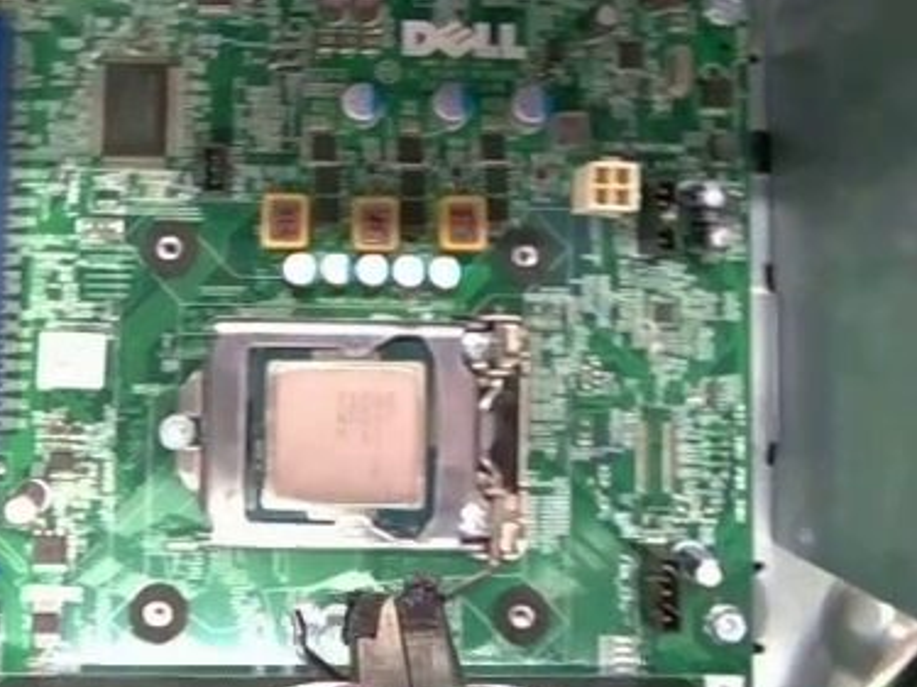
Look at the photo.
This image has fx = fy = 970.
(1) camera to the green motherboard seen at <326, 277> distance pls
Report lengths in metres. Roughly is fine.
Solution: 0.20 m
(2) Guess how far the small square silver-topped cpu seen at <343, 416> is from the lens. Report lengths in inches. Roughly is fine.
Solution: 8 in
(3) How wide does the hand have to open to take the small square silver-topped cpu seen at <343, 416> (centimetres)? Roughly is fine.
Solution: 3 cm
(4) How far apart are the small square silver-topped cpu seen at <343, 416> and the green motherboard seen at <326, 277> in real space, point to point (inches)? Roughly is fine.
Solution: 1 in
